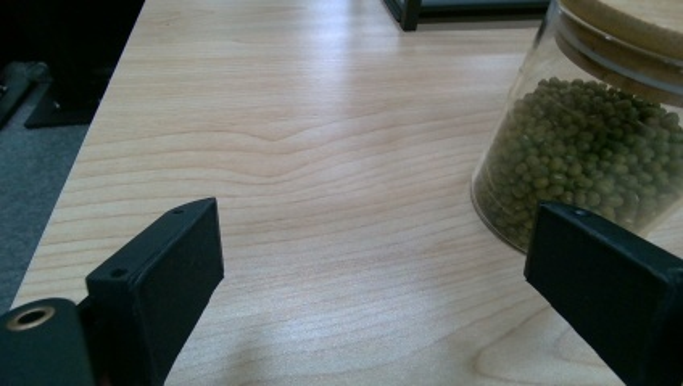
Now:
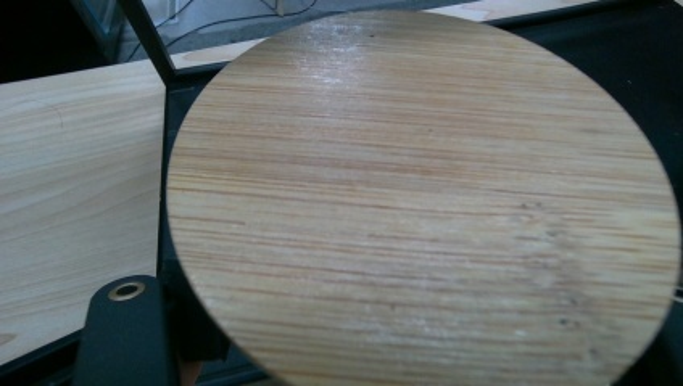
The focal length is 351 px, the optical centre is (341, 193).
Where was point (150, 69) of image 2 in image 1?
out of view
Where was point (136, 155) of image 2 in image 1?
out of view
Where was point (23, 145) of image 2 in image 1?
out of view
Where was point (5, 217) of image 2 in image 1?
out of view
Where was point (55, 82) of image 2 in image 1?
out of view
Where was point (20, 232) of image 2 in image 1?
out of view
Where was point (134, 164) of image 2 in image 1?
out of view
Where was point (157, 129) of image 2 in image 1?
out of view
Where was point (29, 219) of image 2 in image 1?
out of view
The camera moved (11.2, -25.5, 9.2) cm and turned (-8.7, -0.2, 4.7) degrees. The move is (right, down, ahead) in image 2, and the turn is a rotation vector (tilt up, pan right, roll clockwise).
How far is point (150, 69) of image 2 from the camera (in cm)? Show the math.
Match in image 1: out of view, so can't triangulate
Depth by eye ≈ 26.5 cm
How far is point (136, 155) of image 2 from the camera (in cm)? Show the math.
Match in image 1: out of view, so can't triangulate
Depth by eye ≈ 22.0 cm
